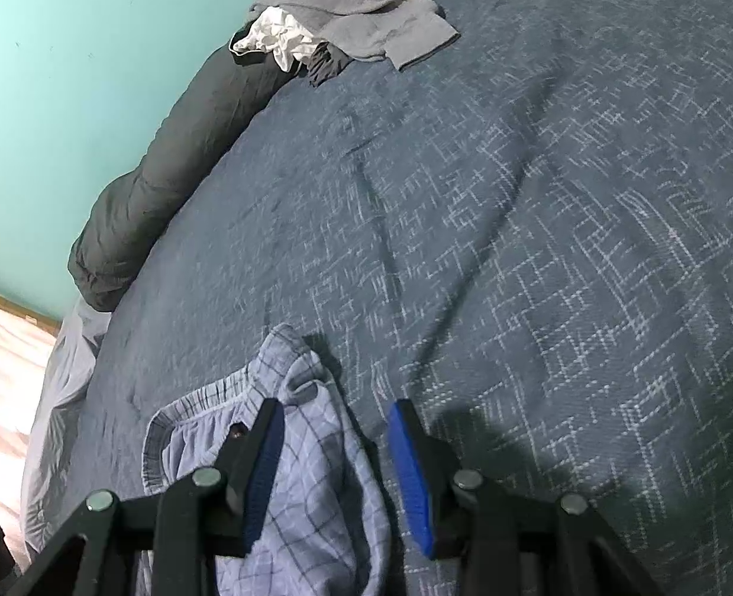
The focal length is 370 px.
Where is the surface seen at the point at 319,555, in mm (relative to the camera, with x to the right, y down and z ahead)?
(-18, 107, 124)

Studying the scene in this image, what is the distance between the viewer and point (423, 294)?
170 mm

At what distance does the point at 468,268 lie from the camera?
0.159 meters

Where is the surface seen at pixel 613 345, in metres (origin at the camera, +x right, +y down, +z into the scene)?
(0.085, 0.015, 0.103)

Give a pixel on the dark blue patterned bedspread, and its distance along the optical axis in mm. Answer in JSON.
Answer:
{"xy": [544, 217], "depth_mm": 144}

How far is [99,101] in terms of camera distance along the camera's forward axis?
2.722 feet

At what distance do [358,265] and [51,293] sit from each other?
1977 millimetres

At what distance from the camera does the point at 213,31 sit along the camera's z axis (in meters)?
0.774

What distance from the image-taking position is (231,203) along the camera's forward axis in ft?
1.664

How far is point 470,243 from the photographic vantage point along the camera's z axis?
0.164m

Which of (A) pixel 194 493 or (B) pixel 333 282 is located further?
(B) pixel 333 282

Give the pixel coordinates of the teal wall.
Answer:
(12,60)

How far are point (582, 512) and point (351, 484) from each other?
4.15 inches

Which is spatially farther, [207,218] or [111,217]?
[111,217]

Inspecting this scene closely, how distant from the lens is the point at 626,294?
10.6cm

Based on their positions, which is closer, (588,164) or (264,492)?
(264,492)

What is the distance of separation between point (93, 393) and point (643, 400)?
1.110 metres

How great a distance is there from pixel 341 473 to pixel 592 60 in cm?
26.7

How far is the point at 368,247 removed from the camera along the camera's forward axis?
0.715 ft
